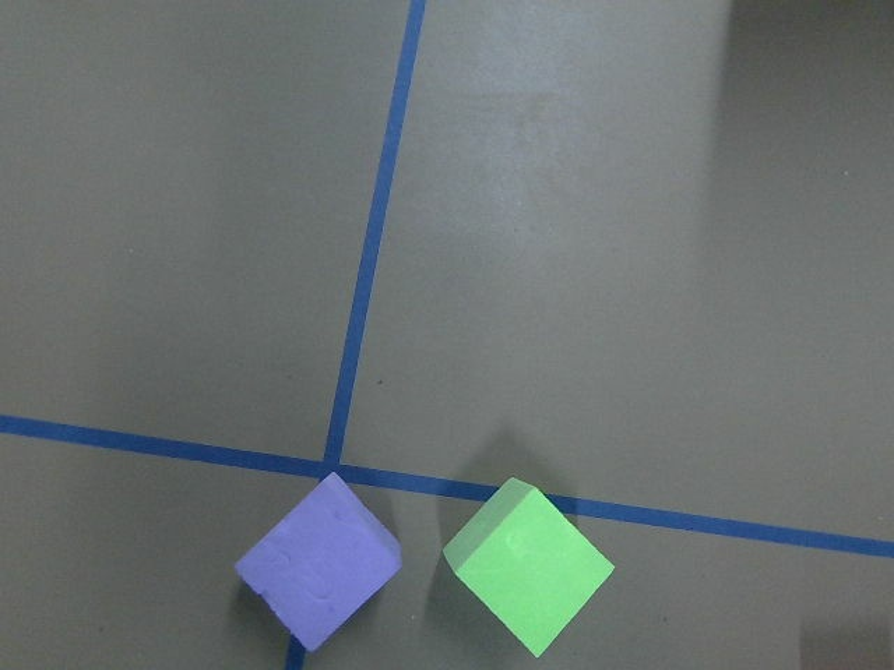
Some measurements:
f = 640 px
If the photo is flipped horizontally, on which side of the green cube seen at [520, 554] would the purple cube seen at [327, 557] appear: left or right?
Answer:
right
If the arm picks up the green cube seen at [520, 554] and sets it down on the purple cube seen at [327, 557], is its sideways motion in the image rightward?
Answer:
no
